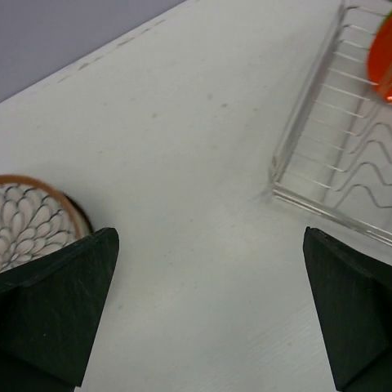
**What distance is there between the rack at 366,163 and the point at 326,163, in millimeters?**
roughly 59mm

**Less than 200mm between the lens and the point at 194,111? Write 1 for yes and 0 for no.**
0

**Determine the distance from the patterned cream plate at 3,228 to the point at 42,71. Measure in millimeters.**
roughly 263mm

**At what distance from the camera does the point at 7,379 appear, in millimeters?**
roughly 81mm

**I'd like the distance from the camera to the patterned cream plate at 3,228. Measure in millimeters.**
roughly 409mm

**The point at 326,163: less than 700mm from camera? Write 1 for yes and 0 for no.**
1

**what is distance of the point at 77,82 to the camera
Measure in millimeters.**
roughly 520mm

